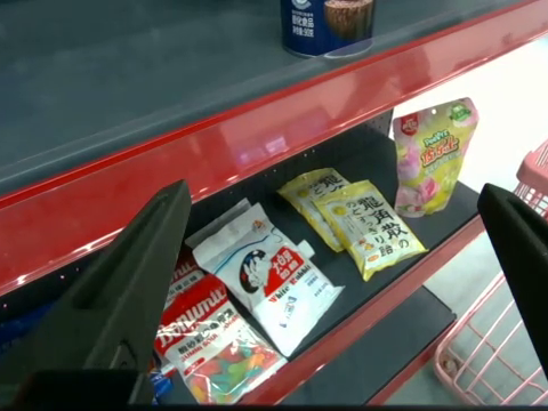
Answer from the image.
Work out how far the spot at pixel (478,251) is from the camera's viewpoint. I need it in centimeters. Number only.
115.6
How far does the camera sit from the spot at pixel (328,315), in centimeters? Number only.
55.2
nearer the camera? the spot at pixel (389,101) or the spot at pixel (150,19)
spot at pixel (389,101)
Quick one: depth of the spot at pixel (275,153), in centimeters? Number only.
23.3
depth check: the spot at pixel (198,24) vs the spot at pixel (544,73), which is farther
spot at pixel (544,73)
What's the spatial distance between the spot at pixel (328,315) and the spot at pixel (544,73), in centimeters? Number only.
263.9
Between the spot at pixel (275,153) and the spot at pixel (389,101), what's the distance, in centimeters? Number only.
10.0
